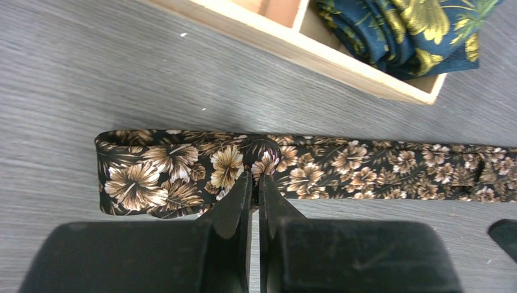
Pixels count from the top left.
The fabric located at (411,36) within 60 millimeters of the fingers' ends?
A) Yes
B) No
B) No
